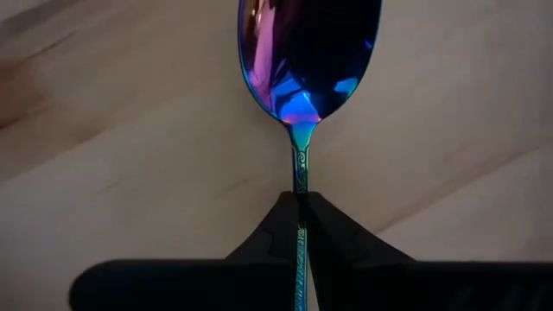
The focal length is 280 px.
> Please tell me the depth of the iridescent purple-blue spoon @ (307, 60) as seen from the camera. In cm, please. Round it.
9 cm
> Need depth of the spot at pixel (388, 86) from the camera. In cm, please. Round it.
12 cm
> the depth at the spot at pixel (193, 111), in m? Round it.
0.10 m
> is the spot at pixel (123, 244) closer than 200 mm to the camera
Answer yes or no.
yes
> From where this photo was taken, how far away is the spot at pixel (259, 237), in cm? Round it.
7 cm
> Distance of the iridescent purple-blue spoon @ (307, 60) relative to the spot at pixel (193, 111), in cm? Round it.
5 cm
